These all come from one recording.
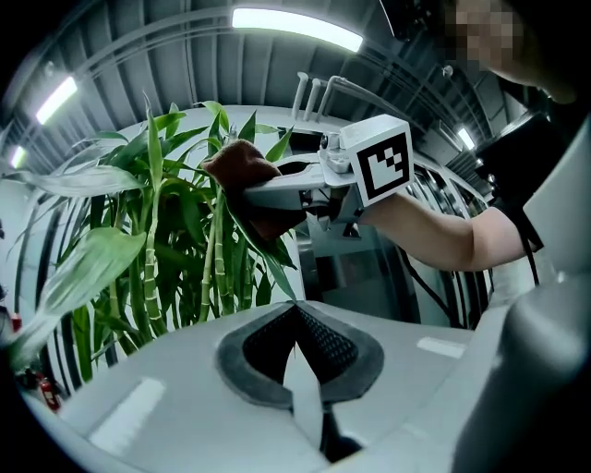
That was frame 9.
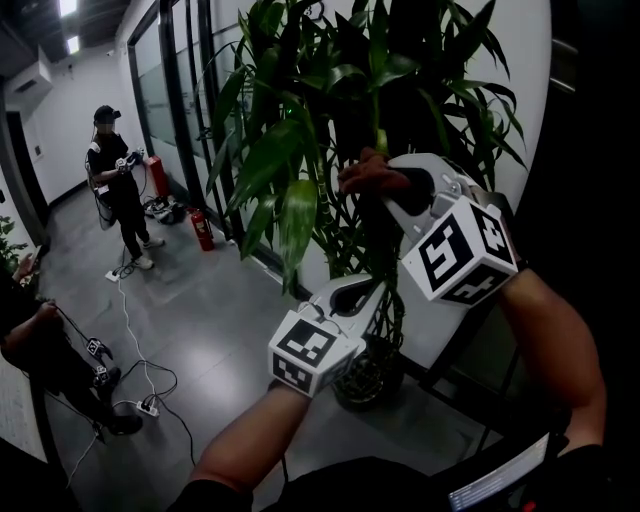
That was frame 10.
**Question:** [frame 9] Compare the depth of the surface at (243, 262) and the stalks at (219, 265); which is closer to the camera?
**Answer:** That's the stalks at (219, 265).

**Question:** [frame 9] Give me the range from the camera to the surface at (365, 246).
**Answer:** Depth: 91.3 centimetres.

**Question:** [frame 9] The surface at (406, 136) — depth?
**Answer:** It's 8.7 centimetres away.

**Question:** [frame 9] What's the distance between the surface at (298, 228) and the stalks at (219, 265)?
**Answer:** I'd say 56.6 centimetres.

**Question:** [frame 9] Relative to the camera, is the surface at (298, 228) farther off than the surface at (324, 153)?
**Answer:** yes

